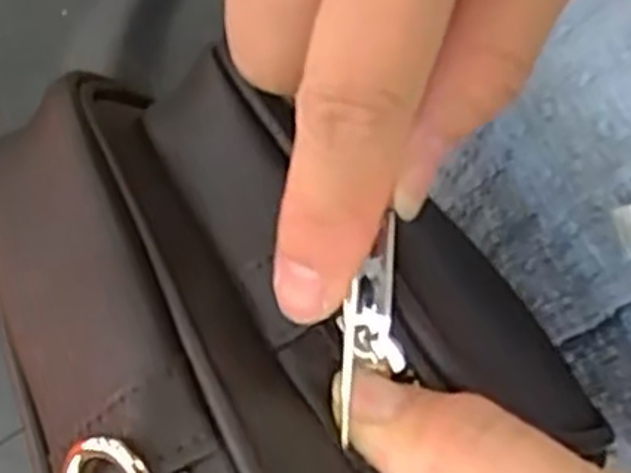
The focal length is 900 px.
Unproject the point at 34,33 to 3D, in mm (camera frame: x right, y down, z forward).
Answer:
(-124, -89, 380)

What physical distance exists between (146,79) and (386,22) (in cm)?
26.0

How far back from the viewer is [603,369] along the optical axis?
10.80 inches

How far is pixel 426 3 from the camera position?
0.460 ft

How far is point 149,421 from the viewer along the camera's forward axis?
0.172 meters

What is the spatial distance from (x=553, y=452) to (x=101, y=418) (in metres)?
0.083

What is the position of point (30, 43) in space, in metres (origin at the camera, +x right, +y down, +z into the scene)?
(-0.125, -0.084, 0.378)

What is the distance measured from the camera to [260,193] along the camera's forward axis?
0.674ft

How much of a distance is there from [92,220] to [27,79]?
0.658 ft

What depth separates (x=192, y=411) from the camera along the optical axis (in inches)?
6.78

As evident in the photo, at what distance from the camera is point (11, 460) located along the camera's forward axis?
30.6cm

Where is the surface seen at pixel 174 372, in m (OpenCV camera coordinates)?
(-0.028, 0.026, 0.176)

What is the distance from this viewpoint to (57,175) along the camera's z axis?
20.7 centimetres

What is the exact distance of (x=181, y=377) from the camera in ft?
0.576

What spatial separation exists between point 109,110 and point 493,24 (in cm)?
11.1

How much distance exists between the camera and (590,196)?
25.2 cm
